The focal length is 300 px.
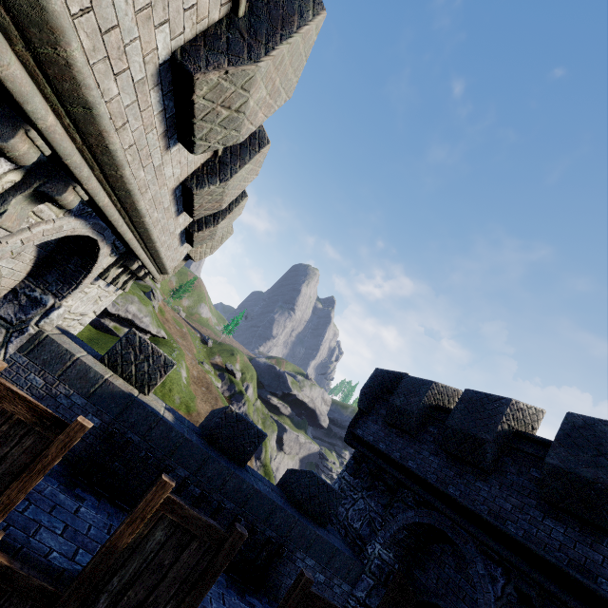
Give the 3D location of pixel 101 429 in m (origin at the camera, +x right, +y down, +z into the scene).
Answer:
(-4.17, 2.59, 6.25)

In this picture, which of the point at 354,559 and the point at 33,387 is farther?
the point at 354,559

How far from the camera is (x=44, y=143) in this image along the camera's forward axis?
8.25 feet

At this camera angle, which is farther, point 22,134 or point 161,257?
point 161,257

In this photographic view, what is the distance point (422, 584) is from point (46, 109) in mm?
11472

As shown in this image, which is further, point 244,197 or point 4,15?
point 244,197

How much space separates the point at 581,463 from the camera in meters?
5.50

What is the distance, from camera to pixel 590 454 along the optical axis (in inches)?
217

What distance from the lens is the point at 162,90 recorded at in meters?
3.01

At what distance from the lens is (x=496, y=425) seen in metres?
7.18

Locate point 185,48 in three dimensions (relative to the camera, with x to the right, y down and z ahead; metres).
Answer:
(-1.07, -2.32, 2.76)

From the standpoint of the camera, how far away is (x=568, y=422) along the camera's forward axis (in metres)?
6.12

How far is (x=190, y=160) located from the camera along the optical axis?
476 cm

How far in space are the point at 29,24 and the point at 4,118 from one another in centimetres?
92

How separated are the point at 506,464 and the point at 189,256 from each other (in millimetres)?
10442

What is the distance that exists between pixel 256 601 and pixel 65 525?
212 inches

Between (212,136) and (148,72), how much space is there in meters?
1.13

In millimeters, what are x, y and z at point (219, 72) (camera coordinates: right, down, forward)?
(-795, -2186, 2873)

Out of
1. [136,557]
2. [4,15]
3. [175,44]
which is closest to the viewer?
[4,15]

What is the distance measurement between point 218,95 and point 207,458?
6917mm

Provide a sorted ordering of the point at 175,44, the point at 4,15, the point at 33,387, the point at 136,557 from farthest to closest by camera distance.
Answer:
the point at 33,387 > the point at 136,557 > the point at 175,44 > the point at 4,15

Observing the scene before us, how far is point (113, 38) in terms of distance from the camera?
217 cm

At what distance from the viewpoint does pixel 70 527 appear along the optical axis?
3457mm
